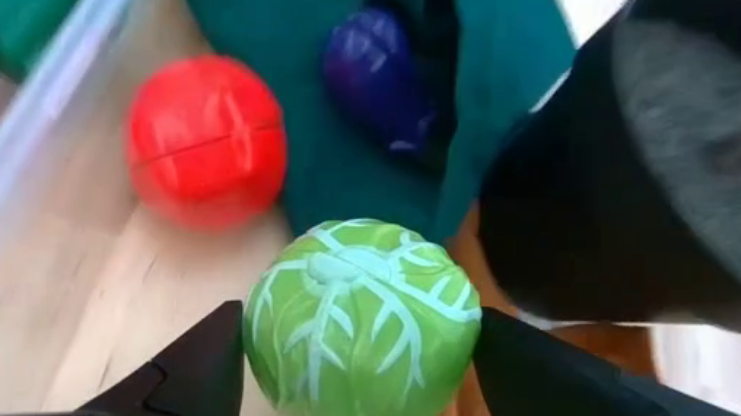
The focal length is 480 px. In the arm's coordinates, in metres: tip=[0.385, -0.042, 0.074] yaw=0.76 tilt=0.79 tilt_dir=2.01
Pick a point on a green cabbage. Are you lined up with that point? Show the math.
Green cabbage: at (359, 330)
Where the gripper would land if lowered vertically: (361, 325)
Error right in the image ≈ -0.008 m
Error up in the image ≈ -0.005 m
Image right, in the arm's axes = (cos(yaw), sin(yaw)) = (cos(0.76), sin(0.76)) = (0.725, 0.689)
Image up, in the arm's axes = (-sin(yaw), cos(yaw)) = (-0.689, 0.725)
Move = error right · image right + error up · image up = -0.008 · (0.725, 0.689) + (-0.005) · (-0.689, 0.725) = (-0.002, -0.009) m
Goal = tip + move = (0.385, -0.042) + (-0.002, -0.009) = (0.383, -0.051) m
Length of the move = √((-0.002)² + (-0.009)²) = 0.009 m
Lined up (within 0.02 m)? 0.009 < 0.02, so yes
